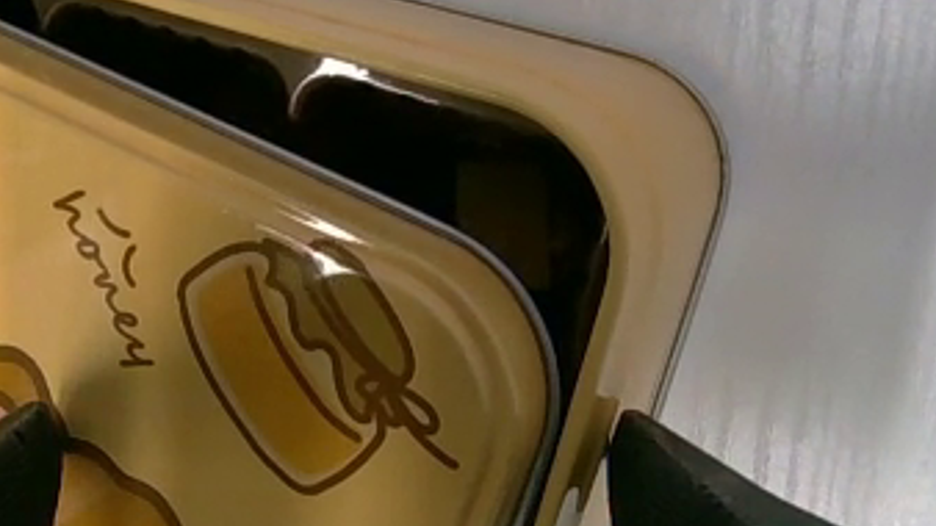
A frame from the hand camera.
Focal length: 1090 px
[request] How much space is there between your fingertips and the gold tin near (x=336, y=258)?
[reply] 37 millimetres
